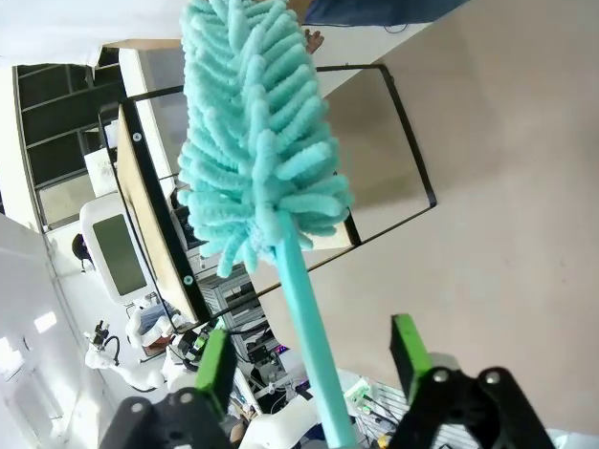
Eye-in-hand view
Need depth of the surface at (213, 94) from the camera.
=> Roughly 0.149 m
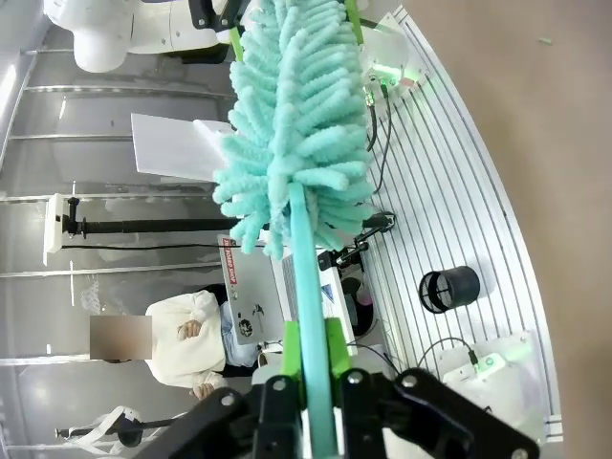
Need depth of the surface at (483, 147) from the camera.
=> Roughly 0.534 m
